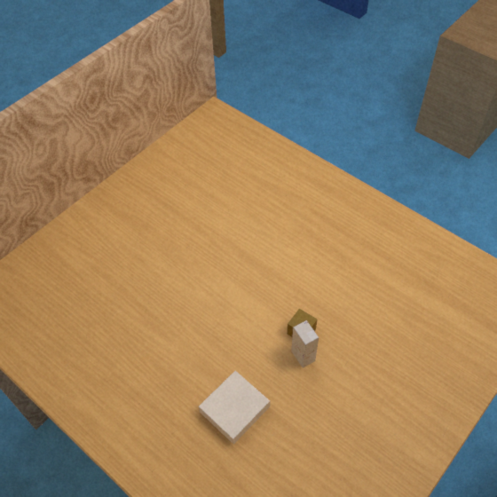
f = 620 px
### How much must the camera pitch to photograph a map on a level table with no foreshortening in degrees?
36

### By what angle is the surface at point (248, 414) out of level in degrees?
1

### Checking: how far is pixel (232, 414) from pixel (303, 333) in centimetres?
19

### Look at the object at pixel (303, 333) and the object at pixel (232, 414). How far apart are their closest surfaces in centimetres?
10

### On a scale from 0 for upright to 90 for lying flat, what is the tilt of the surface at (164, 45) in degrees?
0

